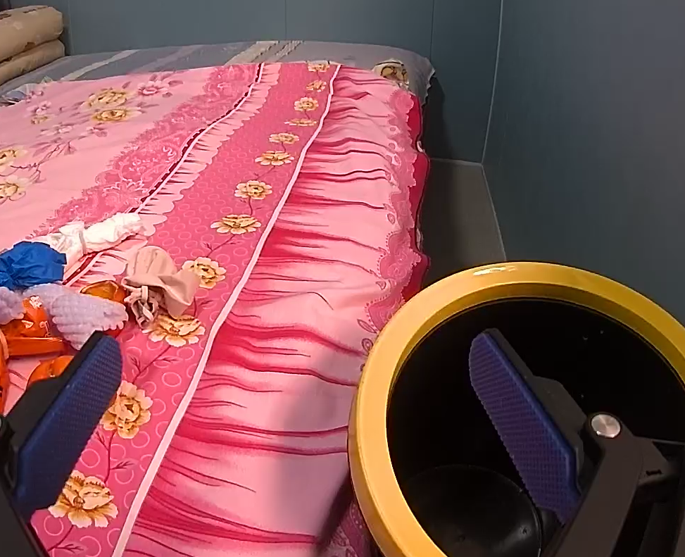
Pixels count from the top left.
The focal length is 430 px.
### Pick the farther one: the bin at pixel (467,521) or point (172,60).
point (172,60)

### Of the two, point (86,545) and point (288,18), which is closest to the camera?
point (86,545)

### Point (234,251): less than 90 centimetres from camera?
yep

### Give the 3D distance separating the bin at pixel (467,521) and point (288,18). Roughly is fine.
180 centimetres

